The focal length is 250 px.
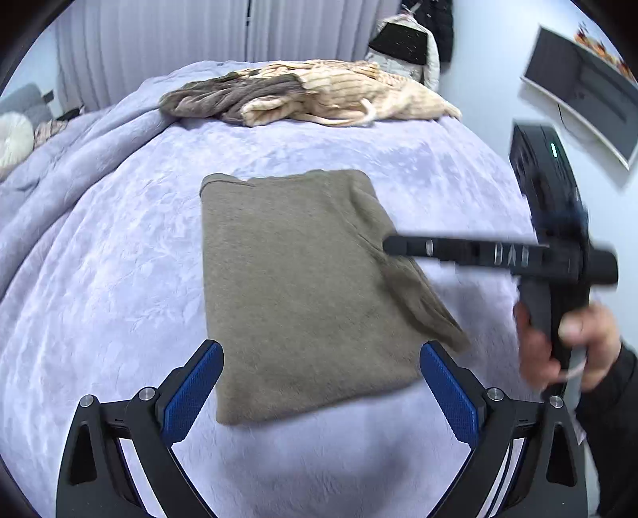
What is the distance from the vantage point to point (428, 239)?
0.14m

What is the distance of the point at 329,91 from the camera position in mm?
403

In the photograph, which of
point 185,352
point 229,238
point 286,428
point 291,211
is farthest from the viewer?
point 291,211

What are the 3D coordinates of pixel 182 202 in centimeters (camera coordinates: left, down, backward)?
(19.0, -9.6, -28.9)

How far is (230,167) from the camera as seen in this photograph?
33.6cm

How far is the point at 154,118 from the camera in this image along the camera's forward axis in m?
0.40

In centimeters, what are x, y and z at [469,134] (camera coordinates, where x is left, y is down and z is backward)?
(-41.2, -38.4, -51.5)

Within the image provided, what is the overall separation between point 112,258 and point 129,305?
8.4 centimetres

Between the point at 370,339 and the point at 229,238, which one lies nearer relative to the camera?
the point at 370,339

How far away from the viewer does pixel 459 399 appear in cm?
6.8

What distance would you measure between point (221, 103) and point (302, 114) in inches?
7.17

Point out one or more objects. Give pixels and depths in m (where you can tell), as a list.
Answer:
- screen [586,92]
- brown-olive knitted garment [295,279]: 0.205 m
- lilac blanket [120,259]: 0.231 m

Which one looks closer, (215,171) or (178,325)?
(178,325)

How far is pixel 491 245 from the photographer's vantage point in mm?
102

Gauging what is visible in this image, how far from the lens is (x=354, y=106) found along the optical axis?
1.545 ft

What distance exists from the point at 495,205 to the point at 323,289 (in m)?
0.37

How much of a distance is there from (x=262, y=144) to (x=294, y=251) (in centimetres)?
25.5

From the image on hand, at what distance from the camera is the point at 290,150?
0.35 meters
